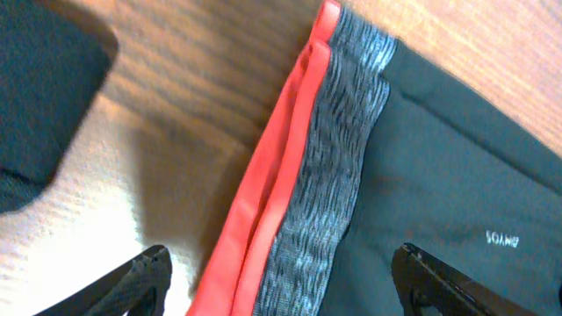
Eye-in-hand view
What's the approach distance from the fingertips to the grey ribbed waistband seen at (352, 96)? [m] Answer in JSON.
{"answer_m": 0.084}
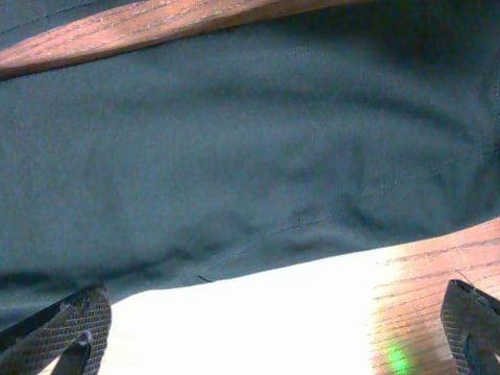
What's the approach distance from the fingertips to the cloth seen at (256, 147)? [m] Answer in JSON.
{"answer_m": 0.102}
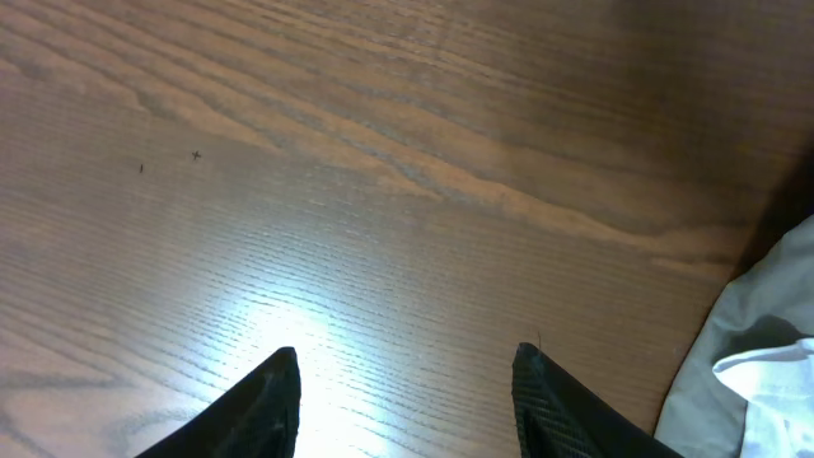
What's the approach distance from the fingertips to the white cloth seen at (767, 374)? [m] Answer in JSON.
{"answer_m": 0.112}
